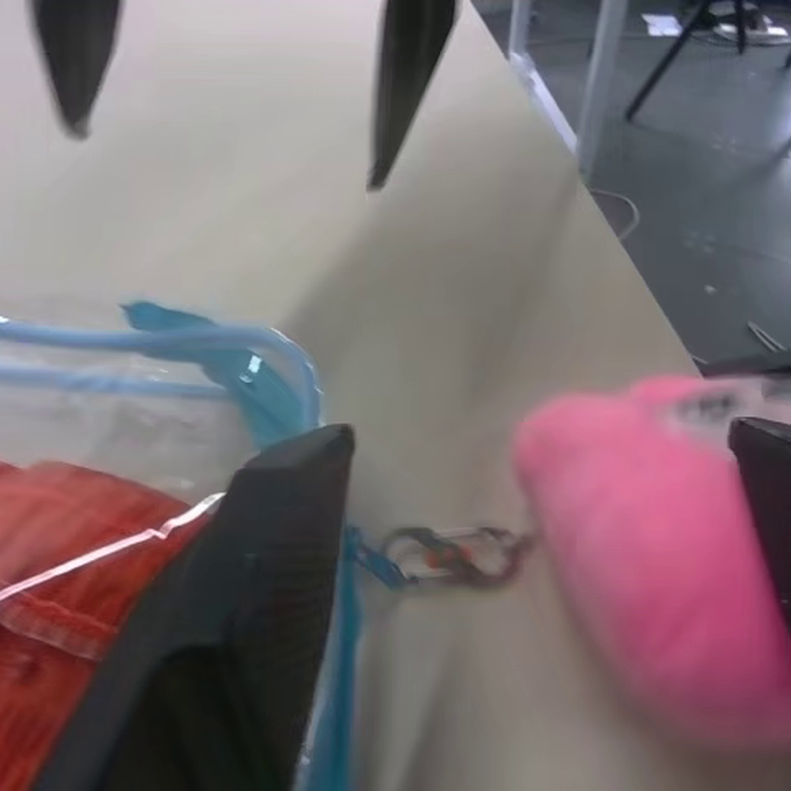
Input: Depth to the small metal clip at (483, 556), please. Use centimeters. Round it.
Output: About 14 cm.
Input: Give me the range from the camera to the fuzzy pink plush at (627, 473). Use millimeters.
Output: About 111 mm.
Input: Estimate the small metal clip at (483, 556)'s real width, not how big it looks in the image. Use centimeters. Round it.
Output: About 1 cm.
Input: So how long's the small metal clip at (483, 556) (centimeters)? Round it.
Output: About 3 cm.
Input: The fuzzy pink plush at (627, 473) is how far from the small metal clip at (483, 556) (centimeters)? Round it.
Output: About 5 cm.
